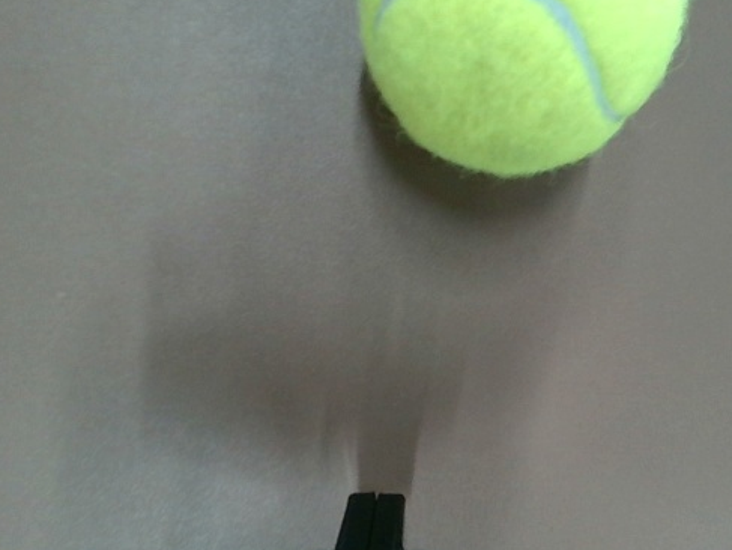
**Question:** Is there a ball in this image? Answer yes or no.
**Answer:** Yes.

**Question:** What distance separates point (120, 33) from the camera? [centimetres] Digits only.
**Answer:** 14.0

